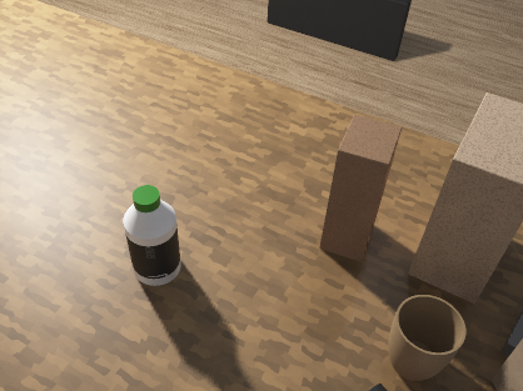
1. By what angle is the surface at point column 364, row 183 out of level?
90 deg.
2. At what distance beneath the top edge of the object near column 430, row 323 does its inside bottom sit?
7.6 cm.
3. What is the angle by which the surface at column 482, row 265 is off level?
90 deg.
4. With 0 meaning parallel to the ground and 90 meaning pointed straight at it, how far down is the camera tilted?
47 deg.
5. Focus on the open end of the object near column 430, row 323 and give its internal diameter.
6.5 cm.
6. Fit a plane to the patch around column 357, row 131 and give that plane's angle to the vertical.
90 deg.
